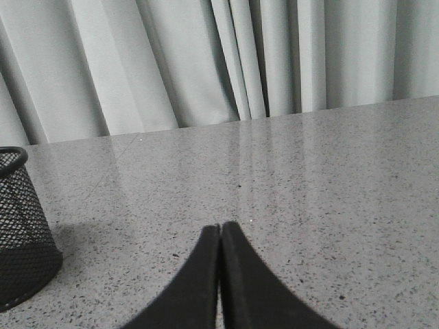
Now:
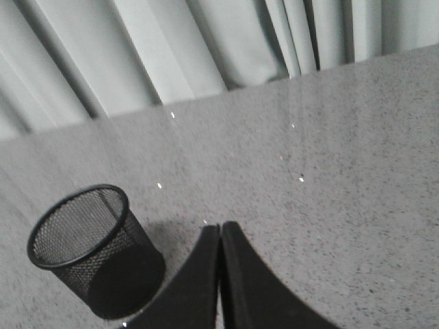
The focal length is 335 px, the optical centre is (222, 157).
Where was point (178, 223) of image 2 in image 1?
[92, 225]
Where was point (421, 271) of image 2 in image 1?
[356, 263]
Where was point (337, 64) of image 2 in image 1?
[285, 113]
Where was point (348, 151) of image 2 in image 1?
[288, 169]
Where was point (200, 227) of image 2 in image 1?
[116, 229]
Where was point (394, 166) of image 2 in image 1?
[332, 179]
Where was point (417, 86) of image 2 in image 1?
[356, 127]
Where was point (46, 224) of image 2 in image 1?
out of view
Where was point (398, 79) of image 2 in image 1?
[339, 123]
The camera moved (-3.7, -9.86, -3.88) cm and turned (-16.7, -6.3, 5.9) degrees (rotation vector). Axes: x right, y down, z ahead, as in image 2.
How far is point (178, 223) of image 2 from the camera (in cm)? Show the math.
Same point in image 1: (92, 225)
Lens distortion: small
With the camera's turn undone = (92, 225) rotated by (16.7, 6.3, -5.9) degrees = (137, 136)
Shift in y = 136 - 223 = -87 px
Pixels from centre = 136 - 157 = -21 px
Depth = (focal length * move down - pixels from centre * move ahead) / shift = (335 * (-9.86) - (-21) * (-3.88)) / (-87) = (-3303.1 - 81.48) / (-87) = -3384.58 / (-87) = 38.9 cm
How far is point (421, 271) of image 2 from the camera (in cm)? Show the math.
Same point in image 1: (356, 263)
Lens distortion: small
With the camera's turn undone = (356, 263) rotated by (16.7, 6.3, -5.9) degrees = (400, 149)
Shift in y = 149 - 271 = -122 px
Pixels from centre = 149 - 157 = -8 px
Depth = (focal length * move down - pixels from centre * move ahead) / shift = (335 * (-9.86) - (-8) * (-3.88)) / (-122) = (-3303.1 - 31.04) / (-122) = -3334.14 / (-122) = 27.3 cm
